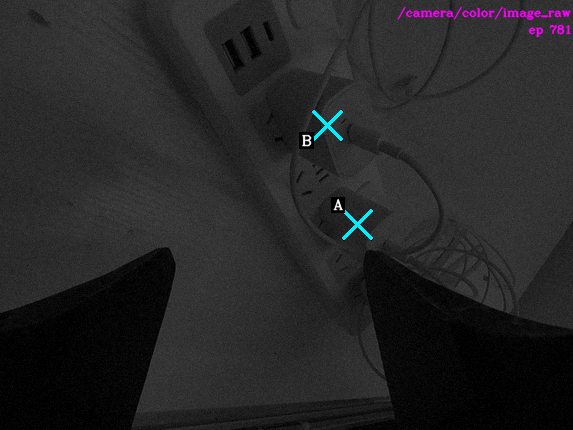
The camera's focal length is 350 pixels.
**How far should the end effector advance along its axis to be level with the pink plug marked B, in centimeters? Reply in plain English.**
Around 4.3 centimeters forward.

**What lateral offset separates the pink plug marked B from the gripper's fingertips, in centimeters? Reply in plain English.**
It comes to 2.5 centimeters right.

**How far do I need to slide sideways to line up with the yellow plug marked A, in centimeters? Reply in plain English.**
It comes to 5.0 centimeters right.

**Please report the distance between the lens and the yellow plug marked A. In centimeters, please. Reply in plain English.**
20.3 centimeters.

